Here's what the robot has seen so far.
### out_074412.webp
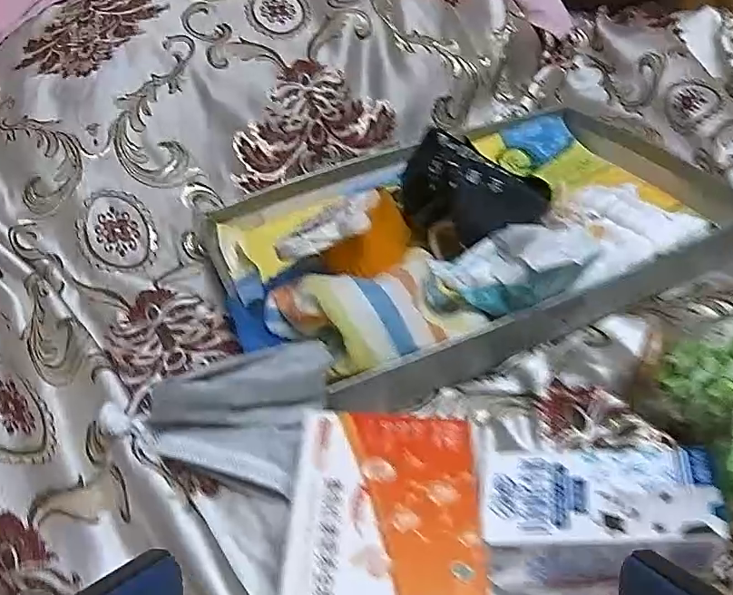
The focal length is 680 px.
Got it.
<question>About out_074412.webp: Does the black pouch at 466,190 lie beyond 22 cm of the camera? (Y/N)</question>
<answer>Y</answer>
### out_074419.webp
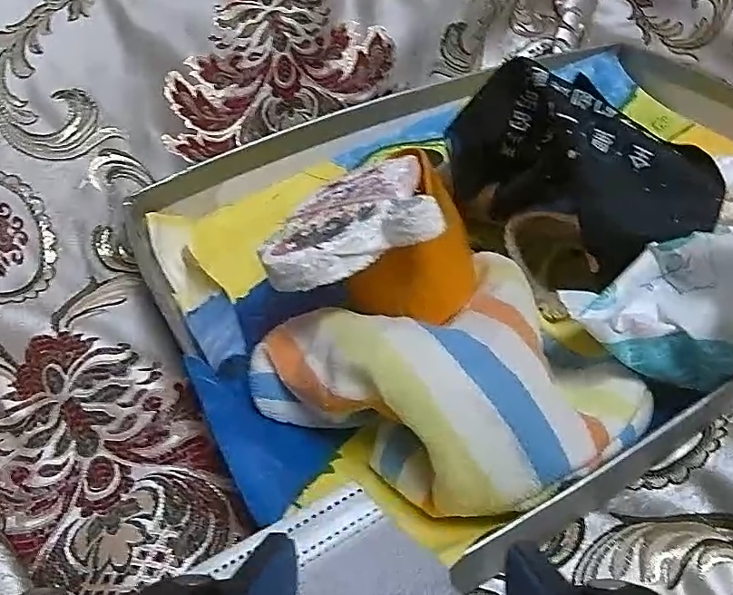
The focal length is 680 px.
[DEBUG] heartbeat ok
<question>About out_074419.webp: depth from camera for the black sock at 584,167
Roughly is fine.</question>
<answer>24 cm</answer>
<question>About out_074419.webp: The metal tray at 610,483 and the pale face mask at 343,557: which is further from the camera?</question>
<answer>The metal tray</answer>
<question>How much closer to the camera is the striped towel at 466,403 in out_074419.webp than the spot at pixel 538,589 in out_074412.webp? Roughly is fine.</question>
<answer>8 cm</answer>
